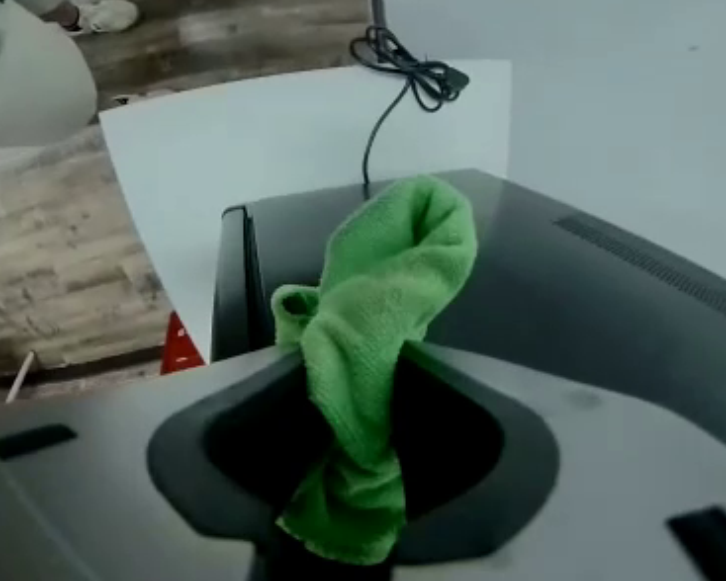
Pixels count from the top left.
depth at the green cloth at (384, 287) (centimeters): 10.5
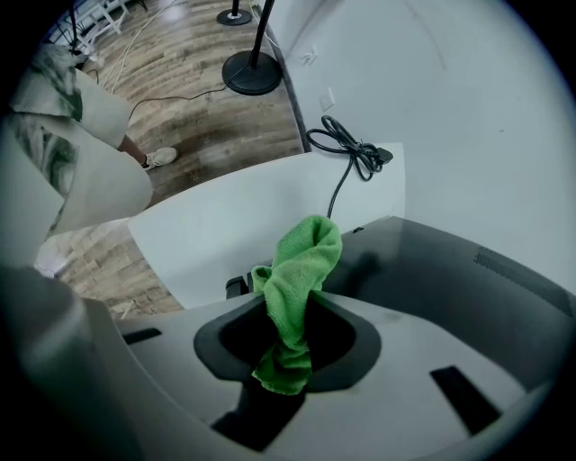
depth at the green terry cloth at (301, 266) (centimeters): 9.9
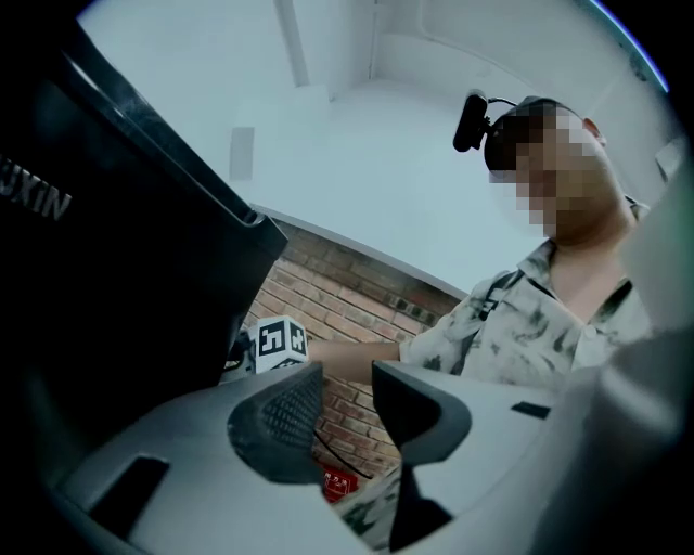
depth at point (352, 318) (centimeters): 63.1
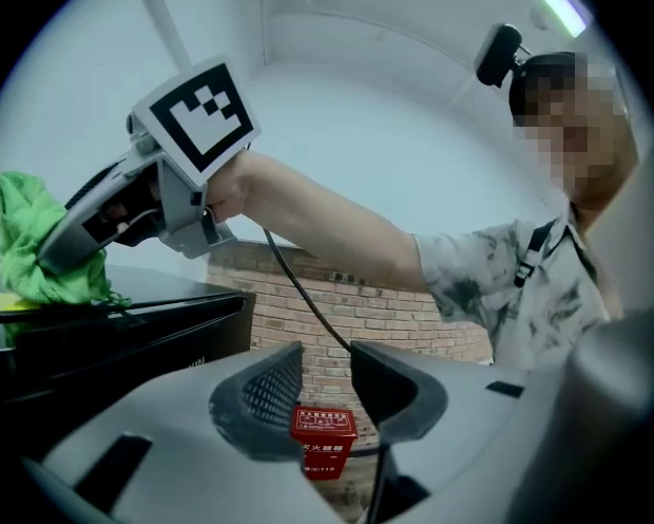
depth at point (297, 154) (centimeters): 73.1
